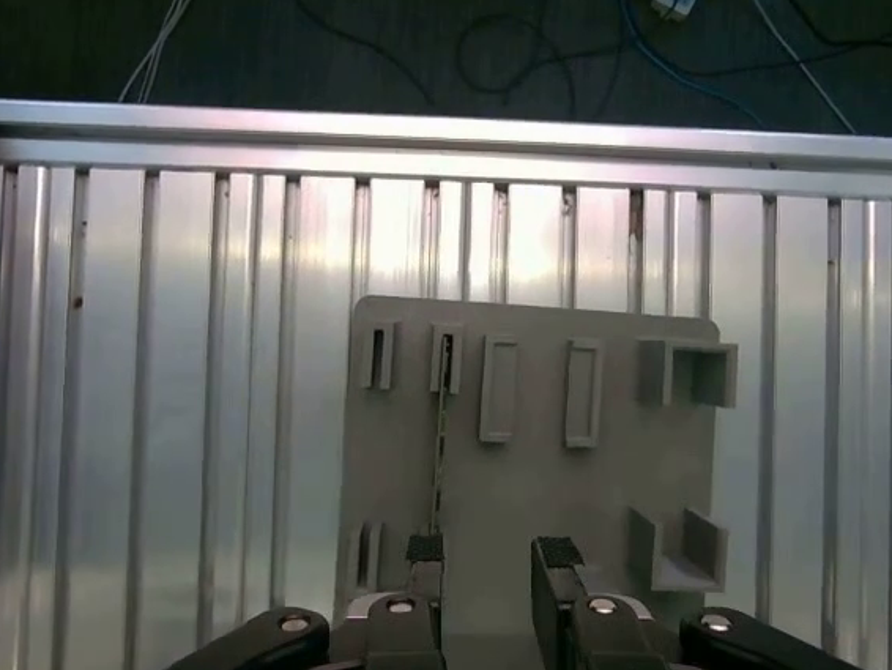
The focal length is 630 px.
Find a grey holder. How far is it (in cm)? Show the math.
Position in the image: (689, 568)
Opposite edges: (628, 549), (726, 552)
Apparent size = √((726 − 628)² + (552 − 549)²) = 98 px
True size ≈ 4.9 cm
Depth = focal length × true size ÷ apparent size = 630 × 4.9 ÷ 98 = 31.5 cm
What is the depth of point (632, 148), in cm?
36.3
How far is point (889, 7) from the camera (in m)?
1.241
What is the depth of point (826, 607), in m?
0.359
